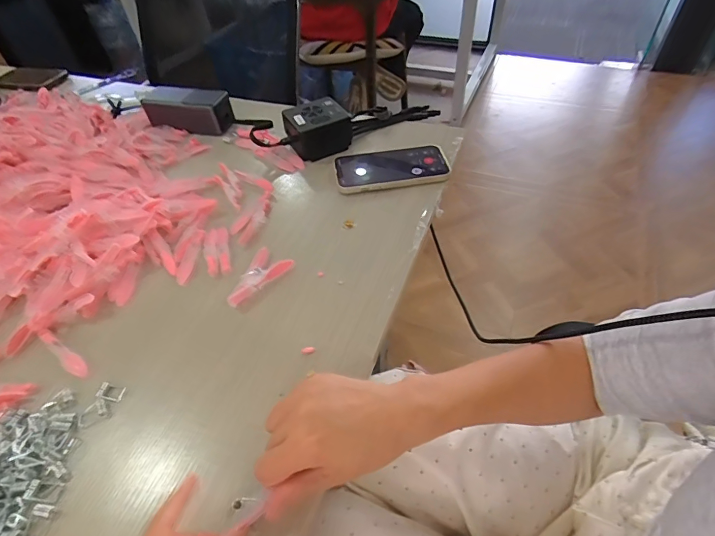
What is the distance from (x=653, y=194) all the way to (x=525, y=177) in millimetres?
507

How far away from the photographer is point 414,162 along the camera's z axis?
0.523m

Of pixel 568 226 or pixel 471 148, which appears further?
pixel 471 148

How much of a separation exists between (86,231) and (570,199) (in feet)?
5.313

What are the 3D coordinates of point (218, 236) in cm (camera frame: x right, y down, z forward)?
(-16.1, -3.6, 47.1)

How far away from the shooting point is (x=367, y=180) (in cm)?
50.5

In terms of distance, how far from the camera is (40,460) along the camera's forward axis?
312mm

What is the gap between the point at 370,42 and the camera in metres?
1.455

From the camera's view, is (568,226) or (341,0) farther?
(568,226)

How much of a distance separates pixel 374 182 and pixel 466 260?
40.13 inches

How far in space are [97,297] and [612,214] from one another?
1663 mm

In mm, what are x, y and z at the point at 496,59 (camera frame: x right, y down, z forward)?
(864, -1301, 2537)

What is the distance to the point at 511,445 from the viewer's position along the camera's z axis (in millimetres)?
402

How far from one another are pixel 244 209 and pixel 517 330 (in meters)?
1.040

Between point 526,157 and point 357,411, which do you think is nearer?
point 357,411

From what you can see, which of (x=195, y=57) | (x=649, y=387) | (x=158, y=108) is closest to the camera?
(x=649, y=387)

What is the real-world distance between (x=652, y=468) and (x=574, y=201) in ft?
4.521

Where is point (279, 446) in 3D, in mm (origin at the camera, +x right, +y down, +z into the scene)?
(-52, 119, 271)

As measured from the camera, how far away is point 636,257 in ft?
4.671

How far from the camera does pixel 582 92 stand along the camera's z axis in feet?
7.346

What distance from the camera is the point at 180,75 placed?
6.683 feet

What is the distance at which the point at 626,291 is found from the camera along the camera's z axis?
1.335 m

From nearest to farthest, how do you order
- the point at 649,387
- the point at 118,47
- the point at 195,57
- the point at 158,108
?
the point at 649,387
the point at 158,108
the point at 195,57
the point at 118,47
